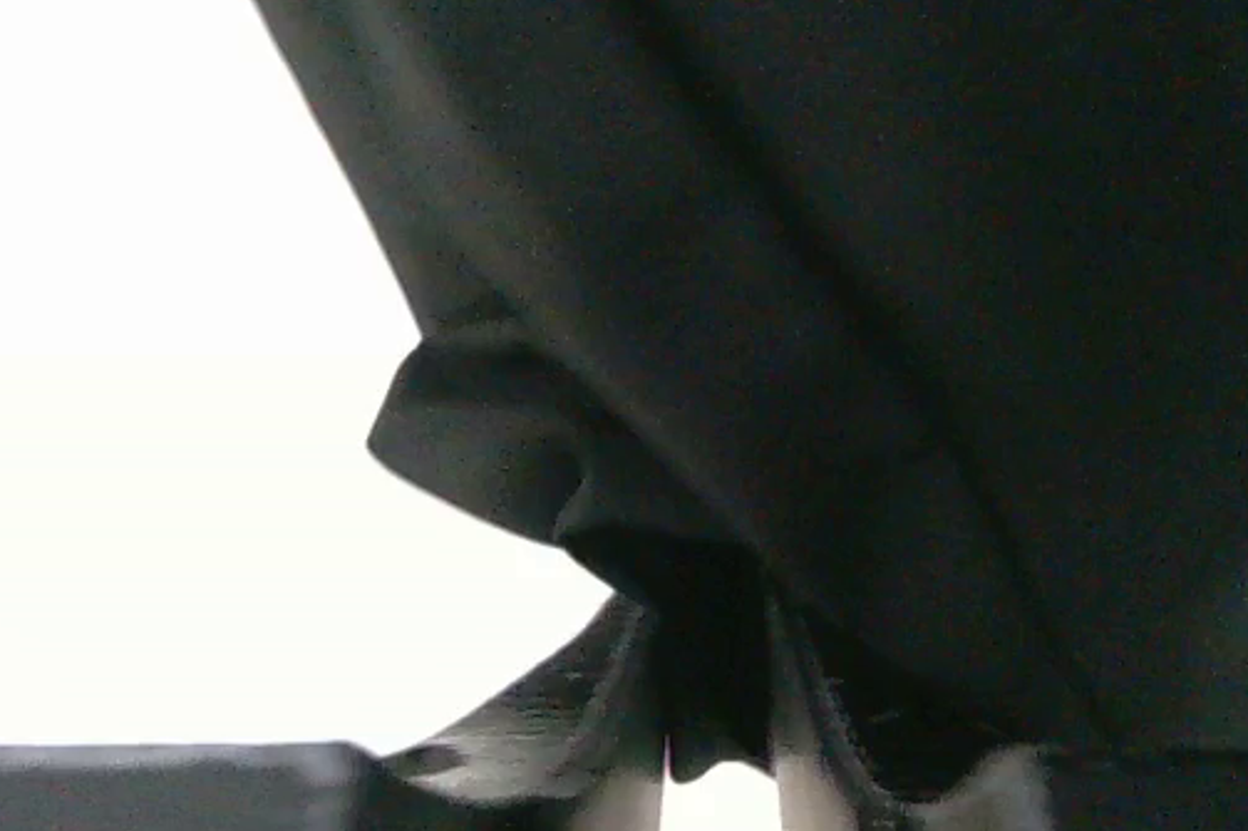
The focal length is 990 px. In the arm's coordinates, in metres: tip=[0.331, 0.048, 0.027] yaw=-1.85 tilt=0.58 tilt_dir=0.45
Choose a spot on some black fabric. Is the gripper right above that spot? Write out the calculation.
Black fabric: at (914, 236)
Going straight down, the gripper lands at: (763, 498)
Offset right in the picture ≈ 0.028 m
Offset up in the picture ≈ 0.054 m
Picture right, in the arm's axes = (cos(yaw), sin(yaw)) = (cos(-1.85), sin(-1.85)) = (-0.276, -0.961)
Picture up, in the arm's axes = (-sin(yaw), cos(yaw)) = (0.961, -0.276)
Move = offset right × picture right + offset up × picture up = 0.028 × (-0.276, -0.961) + 0.054 × (0.961, -0.276) = (0.044, -0.042) m
Target = tip + move = (0.331, 0.048) + (0.044, -0.042) = (0.375, 0.006) m
Distance to move = √(0.044² + (-0.042)²) = 0.061 m
Lined up (within 0.02 m)? 0.061 ≥ 0.02, so no
